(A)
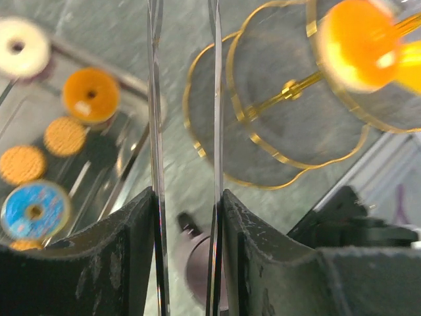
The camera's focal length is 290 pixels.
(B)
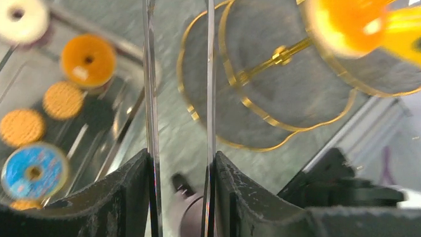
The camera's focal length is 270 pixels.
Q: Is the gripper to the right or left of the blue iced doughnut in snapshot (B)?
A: Right.
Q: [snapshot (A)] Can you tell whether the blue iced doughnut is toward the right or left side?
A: Left.
